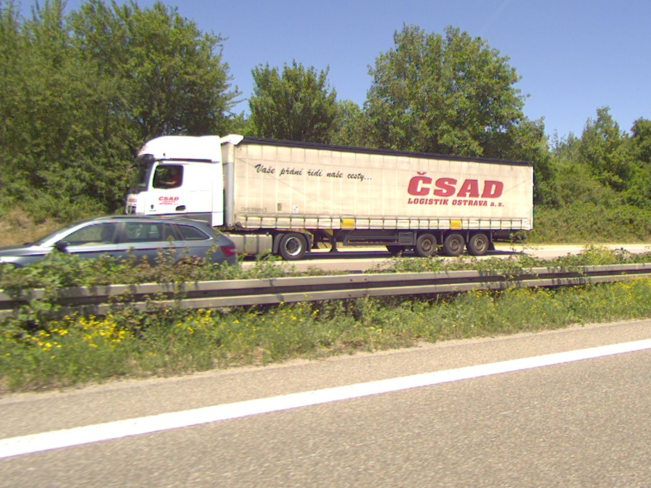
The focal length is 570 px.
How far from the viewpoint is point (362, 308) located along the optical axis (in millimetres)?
7839

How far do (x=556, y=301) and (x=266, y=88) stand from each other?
27.2 metres

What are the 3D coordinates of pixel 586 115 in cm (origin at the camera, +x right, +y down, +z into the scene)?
(2446, -1150, 5128)

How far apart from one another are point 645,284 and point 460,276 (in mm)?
3718

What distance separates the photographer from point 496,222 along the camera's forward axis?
24009 millimetres

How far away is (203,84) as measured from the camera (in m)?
28.1

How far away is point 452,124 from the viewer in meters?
38.2

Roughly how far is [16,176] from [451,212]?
1972 centimetres

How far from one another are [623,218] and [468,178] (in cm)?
2647

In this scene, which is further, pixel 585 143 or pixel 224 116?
pixel 585 143

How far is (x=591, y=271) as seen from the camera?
9924 millimetres

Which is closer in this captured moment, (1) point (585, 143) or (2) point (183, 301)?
(2) point (183, 301)

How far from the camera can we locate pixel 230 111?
117 ft

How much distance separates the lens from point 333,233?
12243 mm

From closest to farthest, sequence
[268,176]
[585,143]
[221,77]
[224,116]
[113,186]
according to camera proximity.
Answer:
[268,176] → [113,186] → [221,77] → [224,116] → [585,143]

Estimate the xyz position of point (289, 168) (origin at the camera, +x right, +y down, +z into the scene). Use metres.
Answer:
(-1.20, -2.52, 19.74)

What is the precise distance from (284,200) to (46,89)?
13.7m

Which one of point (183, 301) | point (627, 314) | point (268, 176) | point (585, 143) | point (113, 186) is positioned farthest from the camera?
point (585, 143)

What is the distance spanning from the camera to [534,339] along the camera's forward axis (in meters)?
6.78

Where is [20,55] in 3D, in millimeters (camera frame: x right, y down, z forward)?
(-14070, -8434, 27465)

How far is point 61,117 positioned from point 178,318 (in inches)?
949

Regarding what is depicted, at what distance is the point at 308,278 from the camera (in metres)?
7.31

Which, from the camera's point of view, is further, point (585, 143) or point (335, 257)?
point (585, 143)
